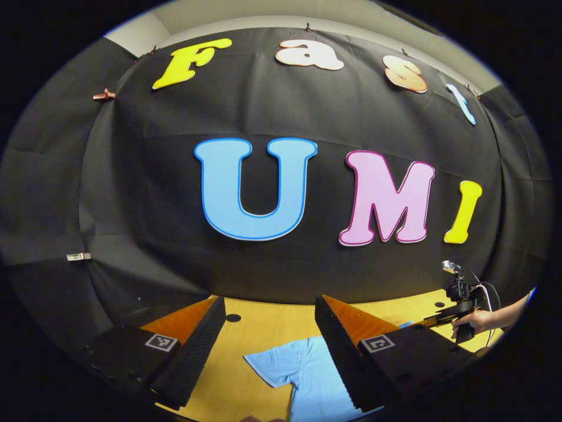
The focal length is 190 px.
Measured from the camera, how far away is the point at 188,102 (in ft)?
1.433

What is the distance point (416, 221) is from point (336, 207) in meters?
0.317

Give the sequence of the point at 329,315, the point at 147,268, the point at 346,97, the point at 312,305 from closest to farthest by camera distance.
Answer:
the point at 329,315 < the point at 346,97 < the point at 147,268 < the point at 312,305

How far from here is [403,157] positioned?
0.480 meters

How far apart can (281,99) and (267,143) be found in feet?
0.543

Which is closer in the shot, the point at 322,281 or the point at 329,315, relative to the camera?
the point at 329,315

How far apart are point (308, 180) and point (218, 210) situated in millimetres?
261

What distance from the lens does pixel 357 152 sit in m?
0.472

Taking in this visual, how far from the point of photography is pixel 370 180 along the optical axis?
1.601ft

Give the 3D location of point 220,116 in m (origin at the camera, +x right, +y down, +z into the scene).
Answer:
(-0.167, -0.307, 0.450)

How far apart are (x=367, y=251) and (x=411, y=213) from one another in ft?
0.698

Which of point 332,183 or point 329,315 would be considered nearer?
point 329,315

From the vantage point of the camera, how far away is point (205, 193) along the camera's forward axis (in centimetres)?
48.4

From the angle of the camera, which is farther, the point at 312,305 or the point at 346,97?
the point at 312,305

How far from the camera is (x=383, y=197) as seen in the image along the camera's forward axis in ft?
1.644

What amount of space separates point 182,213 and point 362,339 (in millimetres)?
554

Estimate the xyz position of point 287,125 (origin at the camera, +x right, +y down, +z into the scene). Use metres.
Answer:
(0.020, -0.262, 0.460)

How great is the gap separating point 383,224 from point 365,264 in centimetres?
16.0

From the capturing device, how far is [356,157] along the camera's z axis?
473 mm

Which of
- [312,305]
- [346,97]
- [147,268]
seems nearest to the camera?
[346,97]

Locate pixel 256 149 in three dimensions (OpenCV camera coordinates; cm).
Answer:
(-6.3, -18.4, 46.9)

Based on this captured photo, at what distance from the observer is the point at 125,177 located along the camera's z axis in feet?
1.538

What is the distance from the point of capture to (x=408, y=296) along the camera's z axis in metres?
0.618
